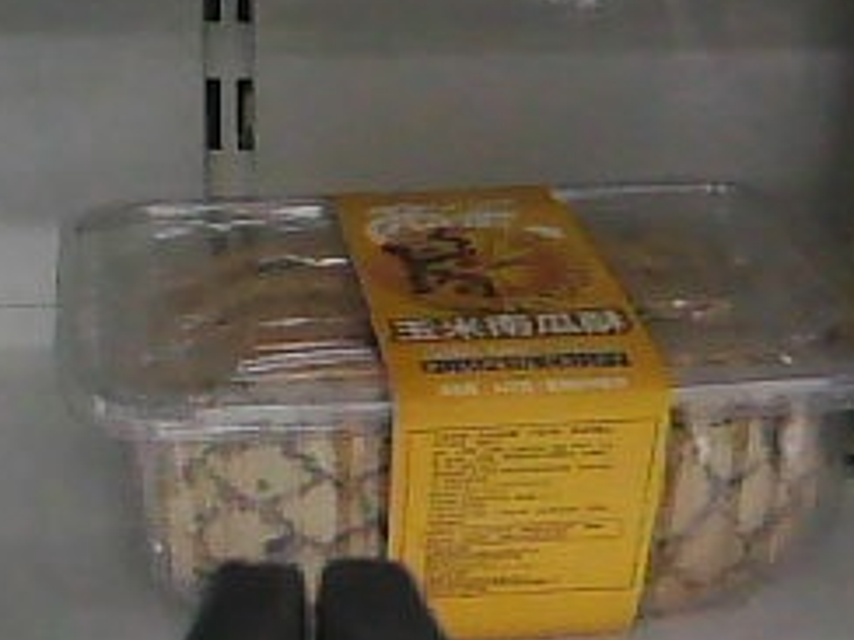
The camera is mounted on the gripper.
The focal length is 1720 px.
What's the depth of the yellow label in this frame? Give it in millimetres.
Approximately 442 millimetres
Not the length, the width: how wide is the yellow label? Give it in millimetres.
Approximately 72 millimetres
